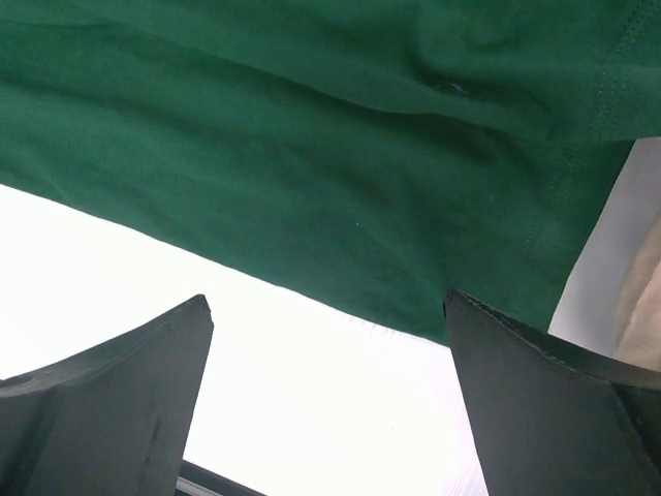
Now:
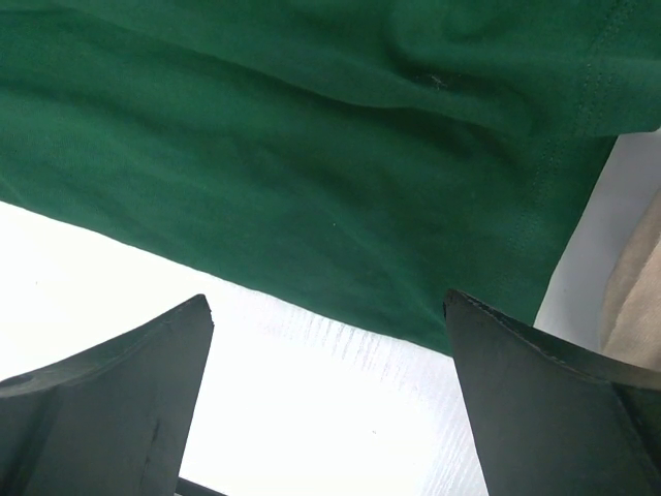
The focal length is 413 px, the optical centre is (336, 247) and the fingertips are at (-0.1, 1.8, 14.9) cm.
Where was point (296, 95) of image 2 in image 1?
[324, 102]
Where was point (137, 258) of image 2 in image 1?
[169, 254]
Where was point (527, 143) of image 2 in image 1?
[545, 147]
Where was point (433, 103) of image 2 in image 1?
[454, 109]
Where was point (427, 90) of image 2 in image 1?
[448, 97]
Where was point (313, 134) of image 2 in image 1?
[339, 139]
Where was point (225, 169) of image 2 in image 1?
[255, 171]
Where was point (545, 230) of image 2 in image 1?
[562, 233]
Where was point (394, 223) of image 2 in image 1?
[414, 224]
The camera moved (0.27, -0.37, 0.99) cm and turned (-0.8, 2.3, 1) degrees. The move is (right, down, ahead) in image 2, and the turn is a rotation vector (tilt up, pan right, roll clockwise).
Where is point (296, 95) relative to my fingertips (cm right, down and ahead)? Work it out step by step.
Match in image 1: (324, 102)
Lens distortion: small
With the camera's turn undone = (324, 102) rotated by (0.8, -2.3, -1) degrees = (305, 96)
Shift in x = 305 − 296 = 9 px, too small to triangulate
Estimated depth ≈ 18.1 cm
Right of the camera = (x − centre x) × depth / focal length = (296 − 336) × 18.1 / 413 = -1.8 cm
Down from the camera = (y − centre y) × depth / focal length = (95 − 247) × 18.1 / 413 = -6.7 cm
From the fingertips = (right, down, depth) − fingertips = (-1.8, -6.7, 18.1) − (-0.1, 1.8, 14.9) = (-1.7, -8.5, 3.2) cm
Between the fingers? no
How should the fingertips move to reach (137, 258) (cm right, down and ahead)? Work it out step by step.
Match in image 1: (169, 254)
Lens distortion: small, but the parallax is too slight for a reliable depth
Estimated depth ≈ 23.3 cm
Right of the camera = (x − centre x) × depth / focal length = (137 − 336) × 23.3 / 413 = -11.2 cm
Down from the camera = (y − centre y) × depth / focal length = (258 − 247) × 23.3 / 413 = 0.6 cm
From the fingertips = (right, down, depth) − fingertips = (-11.2, 0.6, 23.3) − (-0.1, 1.8, 14.9) = (-11.1, -1.2, 8.4) cm
Between the fingers? no
